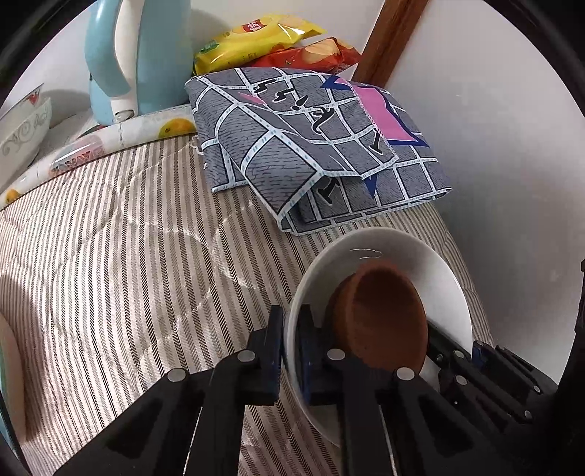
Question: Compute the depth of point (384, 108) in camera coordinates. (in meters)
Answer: Roughly 0.213 m

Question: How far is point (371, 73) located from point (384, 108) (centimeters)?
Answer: Roughly 26.3 cm

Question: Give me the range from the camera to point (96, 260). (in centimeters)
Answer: Roughly 12.5 cm

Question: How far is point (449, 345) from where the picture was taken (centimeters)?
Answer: Roughly 10.4 cm

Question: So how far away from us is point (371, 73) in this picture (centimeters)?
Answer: Roughly 34.7 cm

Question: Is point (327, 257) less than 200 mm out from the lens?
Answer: Yes

